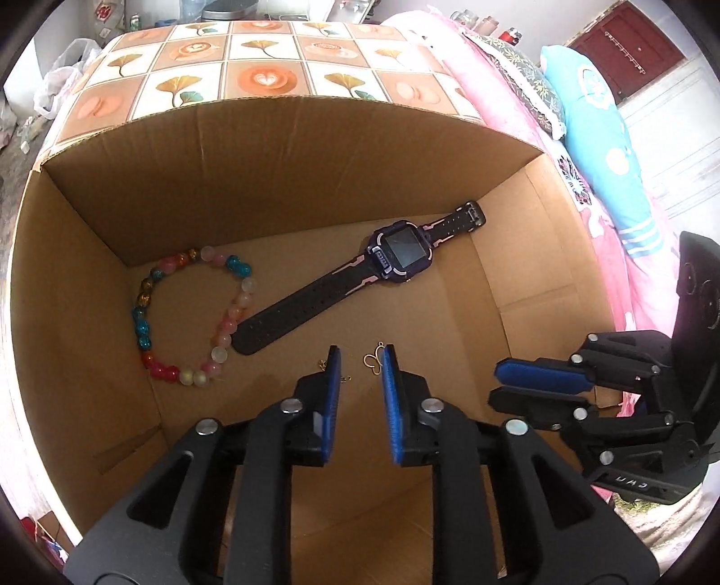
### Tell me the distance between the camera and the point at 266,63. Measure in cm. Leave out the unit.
23.6

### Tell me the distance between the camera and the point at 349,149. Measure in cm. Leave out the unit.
12.5

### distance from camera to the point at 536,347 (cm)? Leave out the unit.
21.2

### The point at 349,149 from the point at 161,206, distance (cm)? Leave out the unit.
9.8

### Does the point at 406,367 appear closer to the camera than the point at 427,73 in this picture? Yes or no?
yes

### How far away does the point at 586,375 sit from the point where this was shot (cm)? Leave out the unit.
10.8

